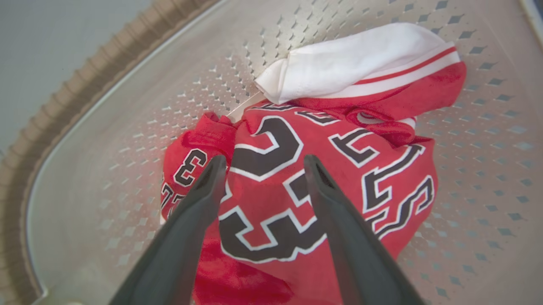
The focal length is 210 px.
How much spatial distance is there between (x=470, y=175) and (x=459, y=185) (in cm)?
1.2

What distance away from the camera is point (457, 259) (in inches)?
5.51

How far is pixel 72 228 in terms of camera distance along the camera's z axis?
11.4 centimetres

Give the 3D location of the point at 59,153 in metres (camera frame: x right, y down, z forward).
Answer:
(-0.111, 0.004, 0.103)

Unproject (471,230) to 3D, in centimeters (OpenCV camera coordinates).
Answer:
(14.6, 6.2, 14.5)

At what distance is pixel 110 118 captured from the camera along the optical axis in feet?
0.391

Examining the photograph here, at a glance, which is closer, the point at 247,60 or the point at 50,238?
the point at 50,238

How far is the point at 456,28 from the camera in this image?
4.99 inches

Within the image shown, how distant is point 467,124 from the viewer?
158 mm

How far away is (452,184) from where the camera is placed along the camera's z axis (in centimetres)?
17.3

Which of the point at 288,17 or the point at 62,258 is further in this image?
the point at 288,17

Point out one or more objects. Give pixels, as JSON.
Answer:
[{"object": "jersey", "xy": [272, 199]}]

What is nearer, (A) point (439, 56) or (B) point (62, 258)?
(B) point (62, 258)

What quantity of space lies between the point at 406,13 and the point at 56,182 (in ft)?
0.801

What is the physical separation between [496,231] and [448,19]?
14.5 cm

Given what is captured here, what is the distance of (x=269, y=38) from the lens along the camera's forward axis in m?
0.154

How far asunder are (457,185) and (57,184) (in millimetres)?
281

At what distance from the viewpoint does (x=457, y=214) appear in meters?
0.159
